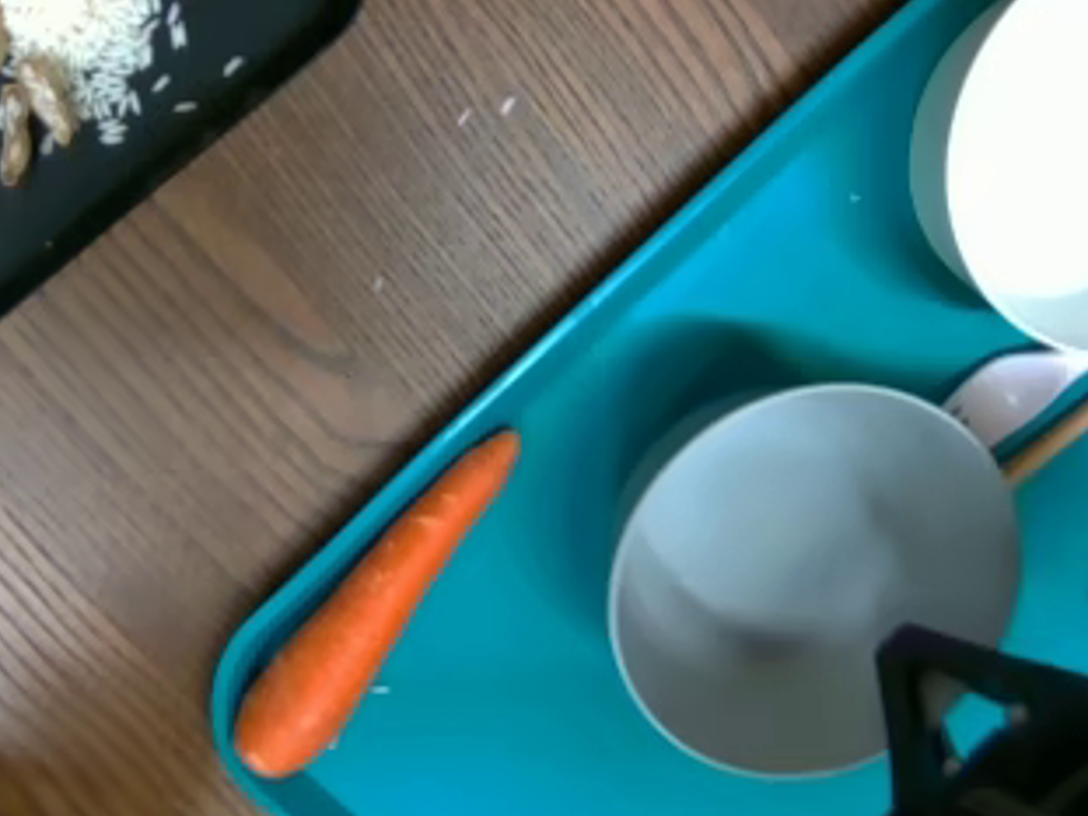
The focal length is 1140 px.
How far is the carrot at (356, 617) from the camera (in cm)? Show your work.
Physical size ≈ 12.1 cm
Opposite edges: (256, 769), (466, 454)
Size in the image = √((466 - 256)² + (769 - 454)²) = 379 px
Depth = focal length · physical size / size in the image = 1140 · 12.1 / 379 = 36.4 cm
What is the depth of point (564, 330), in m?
0.35
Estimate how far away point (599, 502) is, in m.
0.38
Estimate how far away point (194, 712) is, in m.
0.39
